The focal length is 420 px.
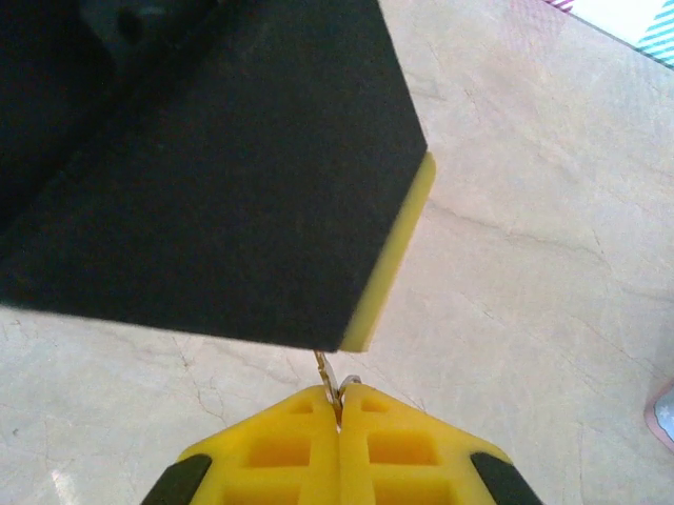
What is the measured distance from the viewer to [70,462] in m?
0.227

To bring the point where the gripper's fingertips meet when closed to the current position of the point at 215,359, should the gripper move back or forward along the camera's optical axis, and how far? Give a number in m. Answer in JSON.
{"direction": "forward", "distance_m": 0.167}

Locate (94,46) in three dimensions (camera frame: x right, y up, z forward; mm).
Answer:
(-22, 19, 38)

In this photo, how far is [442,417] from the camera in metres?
0.243

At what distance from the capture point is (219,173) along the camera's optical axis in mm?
42

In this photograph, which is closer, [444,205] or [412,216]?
[412,216]

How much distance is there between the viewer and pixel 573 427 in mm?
241

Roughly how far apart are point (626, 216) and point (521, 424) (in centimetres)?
19.9

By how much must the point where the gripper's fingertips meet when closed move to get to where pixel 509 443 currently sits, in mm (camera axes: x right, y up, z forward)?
(100, -74, 143)

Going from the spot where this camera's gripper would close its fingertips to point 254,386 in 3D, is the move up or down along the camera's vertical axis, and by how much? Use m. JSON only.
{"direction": "down", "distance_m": 0.045}

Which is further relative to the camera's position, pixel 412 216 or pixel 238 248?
pixel 412 216

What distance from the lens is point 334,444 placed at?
0.066 metres

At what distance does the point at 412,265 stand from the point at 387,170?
243mm

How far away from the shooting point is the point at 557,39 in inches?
18.22

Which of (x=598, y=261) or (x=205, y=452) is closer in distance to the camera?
(x=205, y=452)

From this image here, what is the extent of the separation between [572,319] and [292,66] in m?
0.293

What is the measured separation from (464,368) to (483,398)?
0.020m

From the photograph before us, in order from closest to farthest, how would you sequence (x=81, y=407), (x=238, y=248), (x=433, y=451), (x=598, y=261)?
1. (x=238, y=248)
2. (x=433, y=451)
3. (x=81, y=407)
4. (x=598, y=261)

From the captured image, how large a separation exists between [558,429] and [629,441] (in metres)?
0.040

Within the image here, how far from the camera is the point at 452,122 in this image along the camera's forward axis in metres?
0.384

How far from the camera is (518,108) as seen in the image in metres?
0.395

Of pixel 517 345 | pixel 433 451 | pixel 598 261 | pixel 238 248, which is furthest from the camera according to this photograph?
pixel 598 261

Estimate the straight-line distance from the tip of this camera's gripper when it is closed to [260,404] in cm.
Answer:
16.8

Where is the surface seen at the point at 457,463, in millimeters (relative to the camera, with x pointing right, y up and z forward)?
(18, -31, 60)

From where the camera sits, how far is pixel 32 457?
0.228 meters

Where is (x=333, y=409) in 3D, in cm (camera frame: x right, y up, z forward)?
(0.0, -3.0, 7.9)
